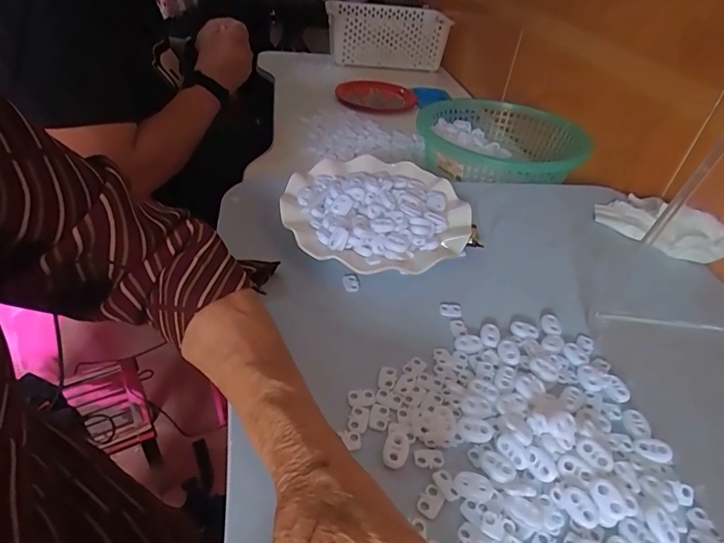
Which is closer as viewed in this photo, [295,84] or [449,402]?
[449,402]

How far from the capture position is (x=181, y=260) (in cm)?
30.9

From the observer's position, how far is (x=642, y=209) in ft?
1.73

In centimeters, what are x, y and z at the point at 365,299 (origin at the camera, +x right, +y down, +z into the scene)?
(0.3, 2.4, 38.6)

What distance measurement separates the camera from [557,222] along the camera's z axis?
516mm

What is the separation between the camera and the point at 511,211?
51.9 cm

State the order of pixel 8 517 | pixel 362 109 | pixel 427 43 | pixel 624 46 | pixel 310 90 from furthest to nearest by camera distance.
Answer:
pixel 427 43 → pixel 310 90 → pixel 362 109 → pixel 624 46 → pixel 8 517

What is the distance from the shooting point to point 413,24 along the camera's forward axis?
42.88 inches

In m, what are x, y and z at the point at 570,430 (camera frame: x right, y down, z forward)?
(0.132, 0.101, 0.288)

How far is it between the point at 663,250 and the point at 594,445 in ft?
0.98

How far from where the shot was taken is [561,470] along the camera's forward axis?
0.913ft

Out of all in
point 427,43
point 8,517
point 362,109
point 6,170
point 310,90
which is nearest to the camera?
point 6,170

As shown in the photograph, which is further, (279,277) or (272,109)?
(272,109)

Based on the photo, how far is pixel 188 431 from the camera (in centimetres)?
105.3

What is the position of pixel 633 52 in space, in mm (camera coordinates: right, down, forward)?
(327, -264, 547)

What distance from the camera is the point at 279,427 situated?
8.90 inches

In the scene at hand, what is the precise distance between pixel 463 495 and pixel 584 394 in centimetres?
12.8

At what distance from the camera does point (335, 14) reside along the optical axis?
119.4 cm

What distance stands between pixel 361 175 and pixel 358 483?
1.141 ft

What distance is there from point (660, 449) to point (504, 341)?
0.390 ft

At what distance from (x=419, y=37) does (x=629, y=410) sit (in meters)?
1.05

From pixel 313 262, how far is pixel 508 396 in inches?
7.89

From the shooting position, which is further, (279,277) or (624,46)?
(624,46)
